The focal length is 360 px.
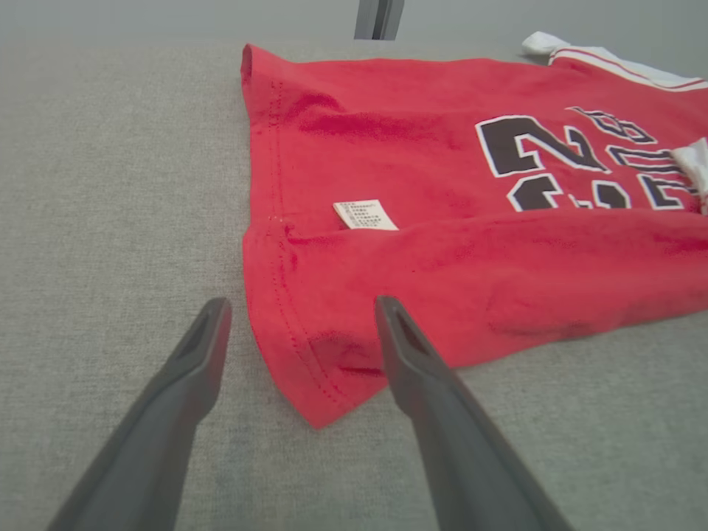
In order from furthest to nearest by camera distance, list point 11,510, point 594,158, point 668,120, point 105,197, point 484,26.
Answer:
1. point 484,26
2. point 668,120
3. point 594,158
4. point 105,197
5. point 11,510

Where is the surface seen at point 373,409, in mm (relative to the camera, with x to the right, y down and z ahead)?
(8, 59, 147)

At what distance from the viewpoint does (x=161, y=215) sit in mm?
181

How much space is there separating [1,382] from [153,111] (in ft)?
0.616

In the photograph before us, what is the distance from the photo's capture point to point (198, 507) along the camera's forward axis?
4.59 inches

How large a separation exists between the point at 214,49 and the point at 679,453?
408 mm

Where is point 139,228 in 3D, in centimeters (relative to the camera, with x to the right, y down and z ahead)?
(-11.0, -1.9, 17.4)

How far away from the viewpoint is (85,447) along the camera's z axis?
119 millimetres

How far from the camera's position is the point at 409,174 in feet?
0.713

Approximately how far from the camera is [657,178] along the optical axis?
0.816ft

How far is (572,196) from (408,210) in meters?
0.096

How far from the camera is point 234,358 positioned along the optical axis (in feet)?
0.477

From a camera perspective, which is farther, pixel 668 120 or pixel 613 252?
pixel 668 120

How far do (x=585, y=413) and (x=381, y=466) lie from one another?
0.093 m

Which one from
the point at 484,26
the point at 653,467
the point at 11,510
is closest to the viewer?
the point at 11,510

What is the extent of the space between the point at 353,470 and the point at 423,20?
2.282 feet

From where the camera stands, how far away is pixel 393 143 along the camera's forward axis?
23.2 cm

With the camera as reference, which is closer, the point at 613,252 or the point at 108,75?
the point at 613,252

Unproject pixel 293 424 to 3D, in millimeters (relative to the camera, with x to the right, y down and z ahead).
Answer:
(-23, 62, 137)

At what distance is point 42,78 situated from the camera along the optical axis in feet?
0.825

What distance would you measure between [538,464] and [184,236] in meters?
0.187

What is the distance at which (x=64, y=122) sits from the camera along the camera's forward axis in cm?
21.9

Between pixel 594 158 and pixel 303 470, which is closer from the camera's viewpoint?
pixel 303 470
